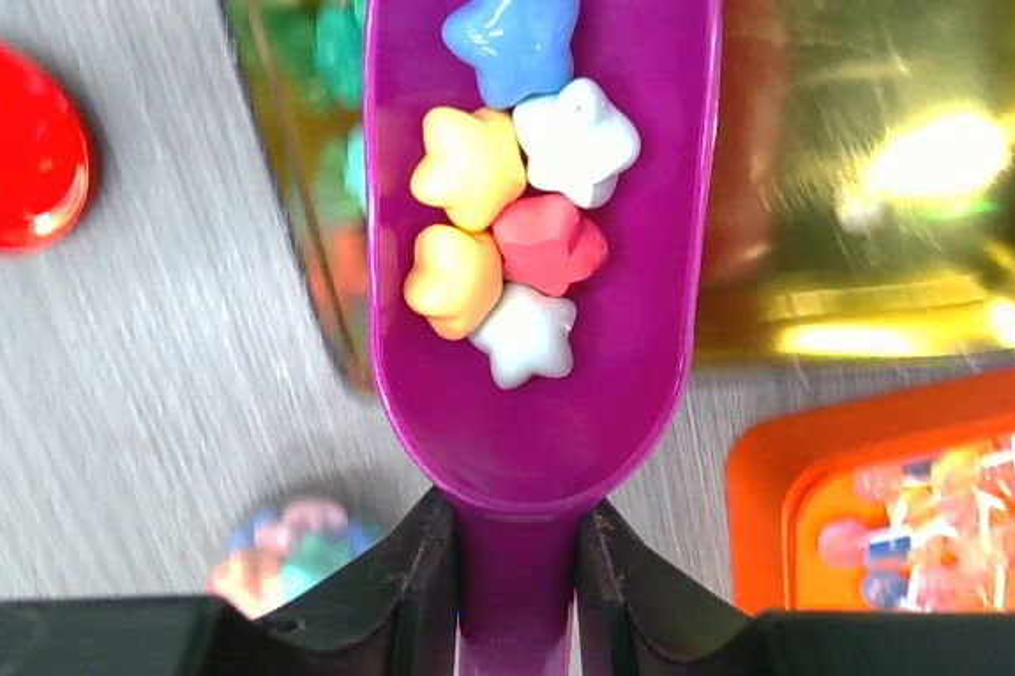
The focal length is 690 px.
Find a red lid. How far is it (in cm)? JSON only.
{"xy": [27, 136], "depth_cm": 22.1}
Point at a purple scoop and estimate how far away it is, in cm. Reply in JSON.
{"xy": [525, 458], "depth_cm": 12.7}
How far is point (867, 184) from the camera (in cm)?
27.8
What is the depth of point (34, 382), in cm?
25.0
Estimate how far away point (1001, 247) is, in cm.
29.3
